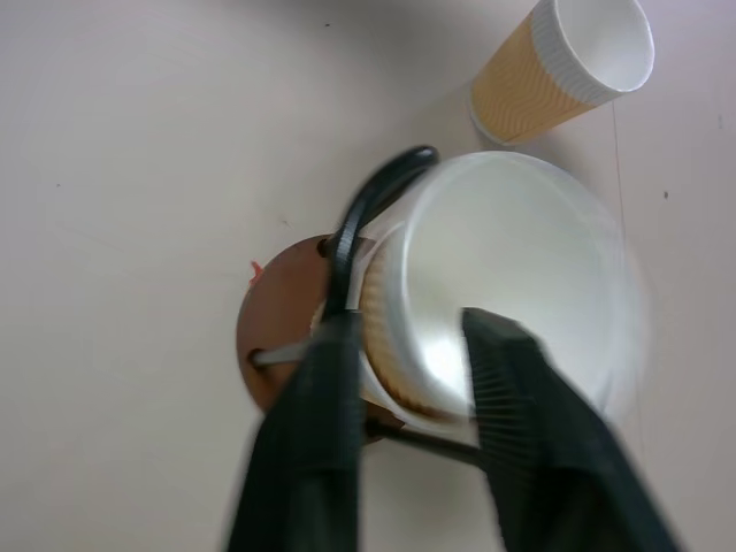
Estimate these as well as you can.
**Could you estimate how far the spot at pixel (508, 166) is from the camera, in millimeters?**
I'd estimate 124 mm.

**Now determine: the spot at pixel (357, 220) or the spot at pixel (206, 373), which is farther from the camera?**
I think the spot at pixel (206, 373).

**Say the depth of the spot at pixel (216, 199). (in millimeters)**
Roughly 225 mm from the viewpoint.

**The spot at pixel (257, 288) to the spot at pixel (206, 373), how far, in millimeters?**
Just about 46 mm.

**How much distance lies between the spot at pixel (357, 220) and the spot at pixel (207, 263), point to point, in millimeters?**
They're about 122 mm apart.

